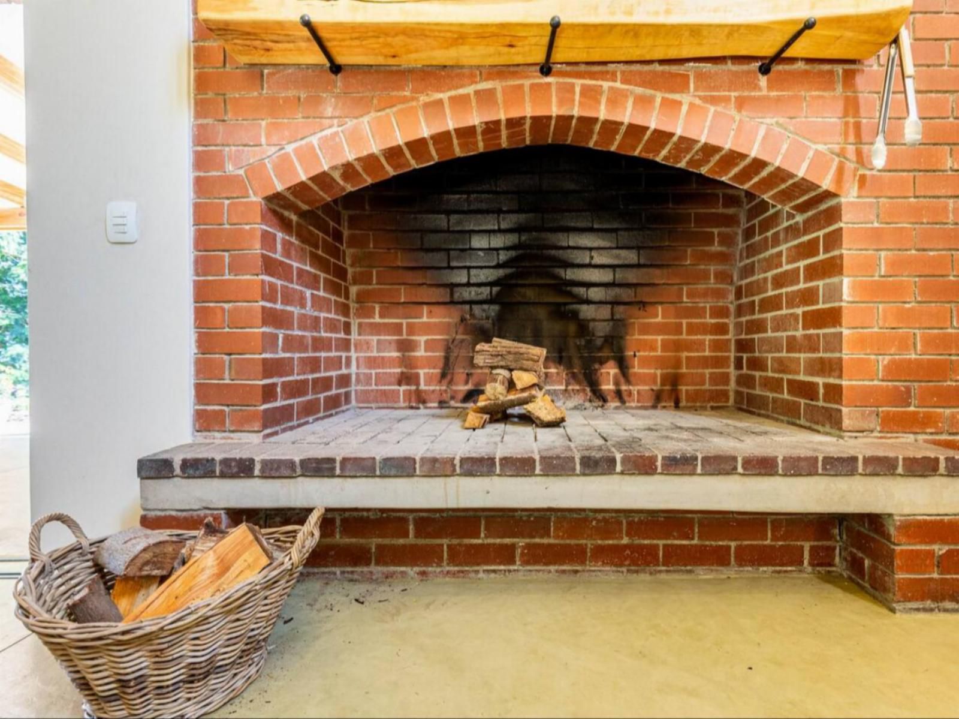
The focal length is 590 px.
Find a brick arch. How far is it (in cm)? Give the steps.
Pixel: (551, 123)
Edges: (244, 171), (848, 161)
Apparent span = sqrt((848 - 244)^2 + (171 - 161)^2) = 604 px
True span ≈ 191.9 cm
Depth = focal length * true span / apparent span = 590 * 191.9 / 604 = 187.5 cm
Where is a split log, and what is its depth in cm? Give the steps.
Pixel: (209, 574)
Edges: (124, 622), (263, 541)
Apparent span = sqrt((263 - 124)^2 + (622 - 541)^2) = 161 px
True span ≈ 39.3 cm
Depth = focal length * true span / apparent span = 590 * 39.3 / 161 = 144.0 cm
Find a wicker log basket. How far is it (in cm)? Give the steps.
Pixel: (160, 644)
Edges: (33, 632), (276, 621)
Apparent span = sqrt((276 - 33)^2 + (632 - 621)^2) = 243 px
True span ≈ 54.1 cm
Depth = focal length * true span / apparent span = 590 * 54.1 / 243 = 131.4 cm
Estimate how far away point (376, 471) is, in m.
1.652
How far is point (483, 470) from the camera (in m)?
1.651
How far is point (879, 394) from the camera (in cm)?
183.7
